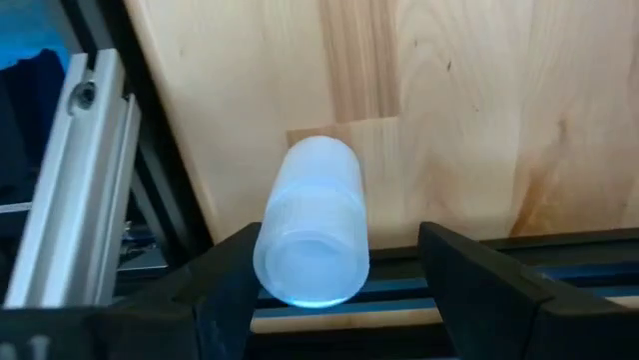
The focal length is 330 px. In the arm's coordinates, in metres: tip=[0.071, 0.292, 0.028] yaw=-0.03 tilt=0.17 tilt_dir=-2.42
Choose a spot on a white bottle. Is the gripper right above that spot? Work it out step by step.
White bottle: at (312, 225)
Spot straight below the gripper: (352, 233)
Error right in the picture ≈ -0.011 m
Error up in the picture ≈ 0.017 m
Picture right, in the arm's axes = (cos(yaw), sin(yaw)) = (cos(-0.03), sin(-0.03)) = (1.000, -0.030)
Picture up, in the arm's axes = (-sin(yaw), cos(yaw)) = (0.030, 1.000)
Move = error right × picture right + error up × picture up = -0.011 × (1.000, -0.030) + 0.017 × (0.030, 1.000) = (-0.010, 0.017) m
Goal = tip + move = (0.071, 0.292) + (-0.010, 0.017) = (0.061, 0.309) m
Length of the move = √((-0.010)² + 0.017²) = 0.01972 m
Lined up (within 0.02 m)? 0.01972 < 0.02, so yes
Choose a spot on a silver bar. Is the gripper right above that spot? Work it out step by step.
Silver bar: at (70, 170)
Spot straight below the gripper: (352, 233)
Error right in the picture ≈ -0.094 m
Error up in the picture ≈ 0.020 m
Picture right, in the arm's axes = (cos(yaw), sin(yaw)) = (cos(-0.03), sin(-0.03)) = (1.000, -0.030)
Picture up, in the arm's axes = (-sin(yaw), cos(yaw)) = (0.030, 1.000)
Move = error right × picture right + error up × picture up = -0.094 × (1.000, -0.030) + 0.020 × (0.030, 1.000) = (-0.093, 0.023) m
Goal = tip + move = (0.071, 0.292) + (-0.093, 0.023) = (-0.022, 0.315) m
Length of the move = √((-0.093)² + 0.023²) = 0.096 m
Lined up (within 0.02 m)? 0.096 ≥ 0.02, so no
